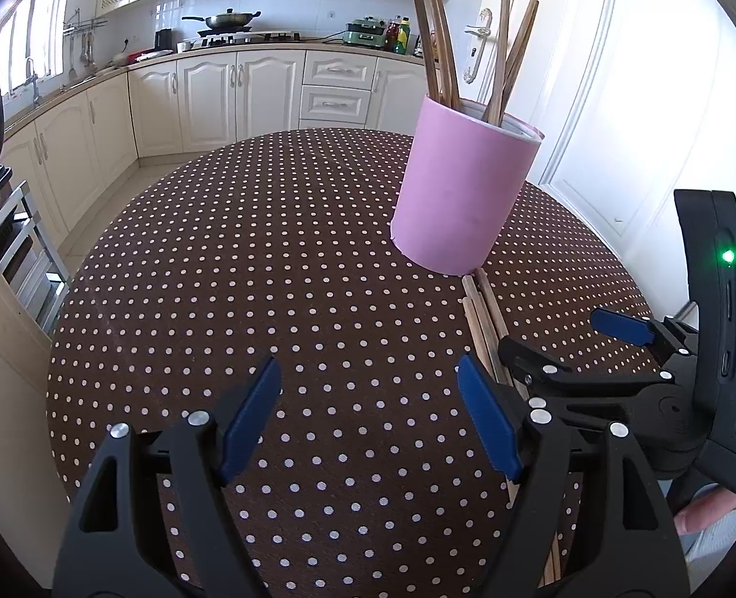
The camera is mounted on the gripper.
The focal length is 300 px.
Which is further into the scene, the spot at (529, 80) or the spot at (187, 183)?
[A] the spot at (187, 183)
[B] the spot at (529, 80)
B

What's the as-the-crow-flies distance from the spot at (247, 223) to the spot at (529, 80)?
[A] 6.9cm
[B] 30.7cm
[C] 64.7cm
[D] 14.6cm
C

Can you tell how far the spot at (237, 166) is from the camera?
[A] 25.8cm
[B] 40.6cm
A

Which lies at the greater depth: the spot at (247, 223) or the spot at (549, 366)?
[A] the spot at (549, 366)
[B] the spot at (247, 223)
B

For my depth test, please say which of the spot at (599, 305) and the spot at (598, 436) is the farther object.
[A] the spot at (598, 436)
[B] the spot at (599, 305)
B

